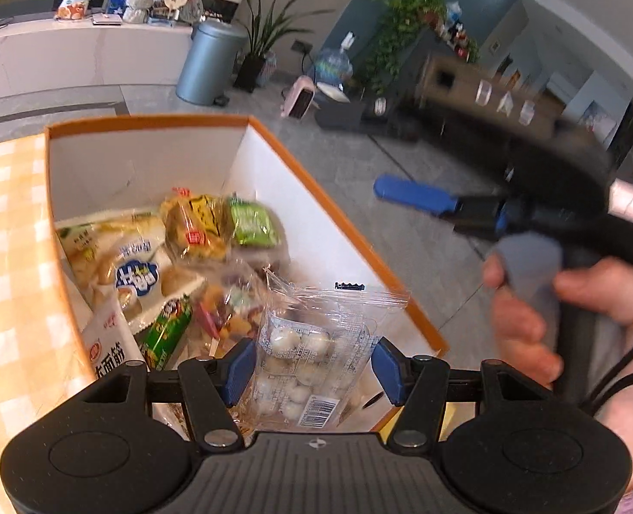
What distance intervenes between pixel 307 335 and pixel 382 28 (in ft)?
8.625

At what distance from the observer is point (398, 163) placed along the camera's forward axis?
78.41 inches

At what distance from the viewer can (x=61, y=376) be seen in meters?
0.149

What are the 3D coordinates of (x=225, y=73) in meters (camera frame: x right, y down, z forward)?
(-0.410, -0.839, 1.258)

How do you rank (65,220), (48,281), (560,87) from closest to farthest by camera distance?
(48,281)
(65,220)
(560,87)

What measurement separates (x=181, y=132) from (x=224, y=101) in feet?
4.312

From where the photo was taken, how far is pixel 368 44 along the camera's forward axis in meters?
2.098

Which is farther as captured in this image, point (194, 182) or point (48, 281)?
point (194, 182)

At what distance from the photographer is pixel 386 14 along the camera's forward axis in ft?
6.169

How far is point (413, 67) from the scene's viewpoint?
2.205 m

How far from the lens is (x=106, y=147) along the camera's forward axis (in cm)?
21.1

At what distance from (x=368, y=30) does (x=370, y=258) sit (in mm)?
2465

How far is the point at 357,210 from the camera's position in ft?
4.252

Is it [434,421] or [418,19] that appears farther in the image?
[418,19]

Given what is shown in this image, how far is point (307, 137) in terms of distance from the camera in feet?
5.135

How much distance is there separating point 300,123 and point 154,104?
793mm

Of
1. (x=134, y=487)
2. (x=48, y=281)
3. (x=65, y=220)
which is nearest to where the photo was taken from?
(x=134, y=487)

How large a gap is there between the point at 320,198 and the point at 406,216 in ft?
4.252

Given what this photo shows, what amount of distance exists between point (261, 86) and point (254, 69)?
0.731ft

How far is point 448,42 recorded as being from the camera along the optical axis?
87.39 inches

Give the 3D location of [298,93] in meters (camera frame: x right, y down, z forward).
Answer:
(-0.091, -0.855, 1.531)

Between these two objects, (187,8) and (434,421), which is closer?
(434,421)

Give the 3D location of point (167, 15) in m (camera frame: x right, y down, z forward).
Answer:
(-0.698, -1.154, 1.086)
